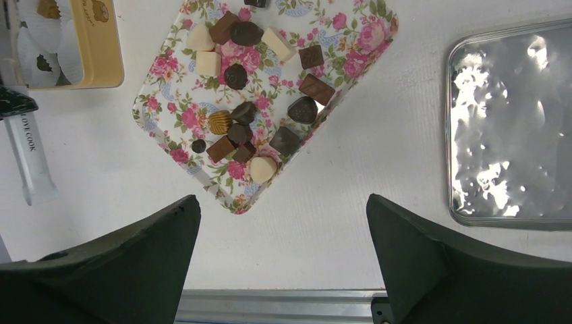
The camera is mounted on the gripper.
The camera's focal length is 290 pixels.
How far from the camera would you say the surface at x=521, y=129 is?
10.8 inches

What is the direct line distance between the surface at x=415, y=295 and the surface at x=127, y=150?
17.6 inches

Let me know the depth of the surface at x=435, y=131.
11.7 inches

Estimate the distance that separates the surface at x=253, y=244 and the surface at x=416, y=123.
10.2 inches

Which is closest to the camera between the surface at x=127, y=150 and the surface at x=416, y=123?
The surface at x=416, y=123

So how far away from us is the surface at x=253, y=244 in this picture?
15.9 inches

the surface at x=415, y=295 or the surface at x=233, y=219 nearer to camera
The surface at x=415, y=295

